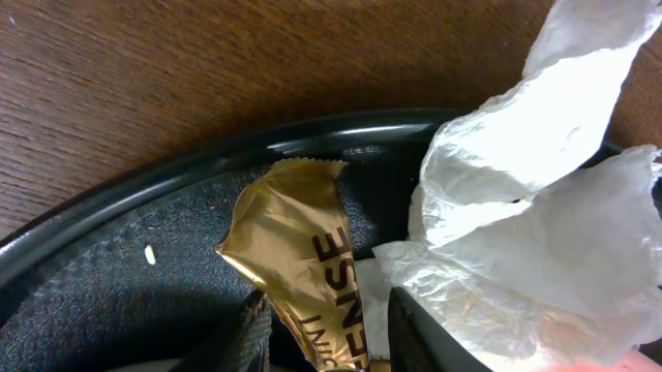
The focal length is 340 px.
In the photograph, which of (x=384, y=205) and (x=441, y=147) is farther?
(x=384, y=205)

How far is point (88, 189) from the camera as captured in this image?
9.9 cm

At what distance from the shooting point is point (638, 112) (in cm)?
13.1

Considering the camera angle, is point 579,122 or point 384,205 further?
point 384,205

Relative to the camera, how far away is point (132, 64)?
0.090 metres

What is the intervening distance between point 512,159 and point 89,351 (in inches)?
5.77

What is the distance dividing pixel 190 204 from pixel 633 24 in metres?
0.113

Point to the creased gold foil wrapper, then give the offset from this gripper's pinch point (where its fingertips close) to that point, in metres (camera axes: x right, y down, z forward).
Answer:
[301, 270], offset (-0.007, -0.014, -0.015)

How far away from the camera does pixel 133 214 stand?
10.0 centimetres

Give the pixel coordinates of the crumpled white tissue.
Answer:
[538,208]

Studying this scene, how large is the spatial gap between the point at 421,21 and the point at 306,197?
65 millimetres

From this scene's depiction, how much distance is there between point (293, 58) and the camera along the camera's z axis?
0.319 ft

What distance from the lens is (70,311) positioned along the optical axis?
0.108 metres

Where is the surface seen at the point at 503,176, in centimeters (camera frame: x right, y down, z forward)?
(4.1, -0.3, 8.1)

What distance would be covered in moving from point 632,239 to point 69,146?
15.5 centimetres

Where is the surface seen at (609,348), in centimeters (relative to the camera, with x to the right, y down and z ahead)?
(7.7, 4.5, 9.2)

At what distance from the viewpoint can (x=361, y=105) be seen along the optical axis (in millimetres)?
106

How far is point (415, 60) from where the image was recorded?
0.105 meters
